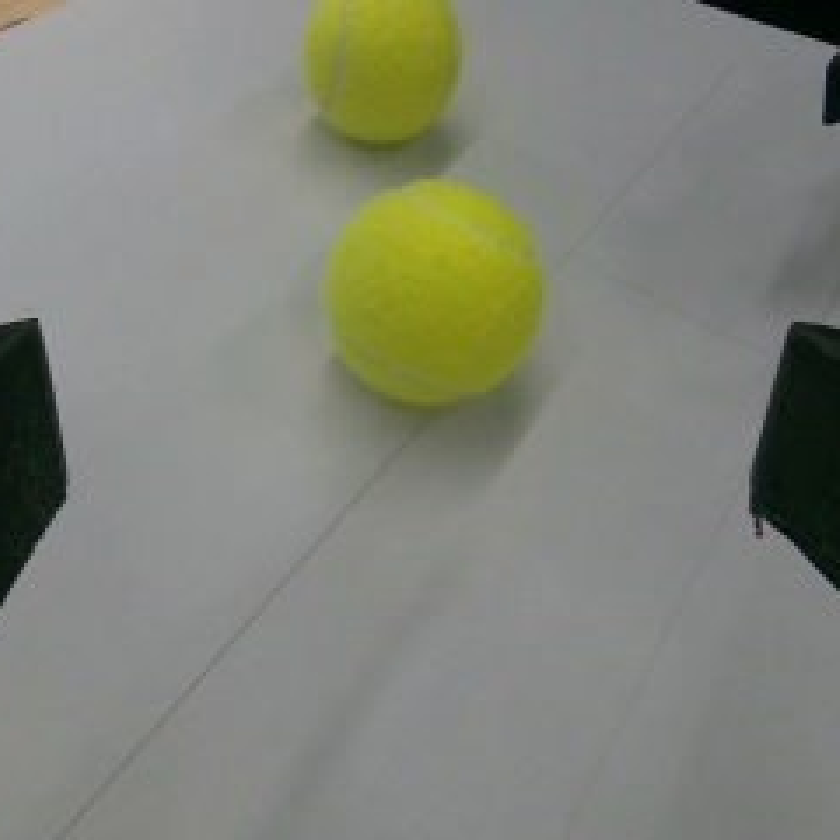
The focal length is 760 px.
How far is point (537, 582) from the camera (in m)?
0.213
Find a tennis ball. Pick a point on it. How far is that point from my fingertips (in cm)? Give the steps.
Where the fingertips would meet: at (393, 387), depth ≈ 10.8 cm
Tennis ball: at (435, 285), depth ≈ 20.1 cm
Ahead = object depth - fingertip depth = 20.1 - 10.8 = 9.3 cm
Right of the fingertips ≈ 1.5 cm
Down from the fingertips ≈ -3.1 cm
Total distance = √(ahead² + right² + down²) = √(9.3² + 1.5² + (-3.1)²) = 9.9 cm
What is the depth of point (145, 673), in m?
0.192
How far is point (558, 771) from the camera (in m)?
0.183
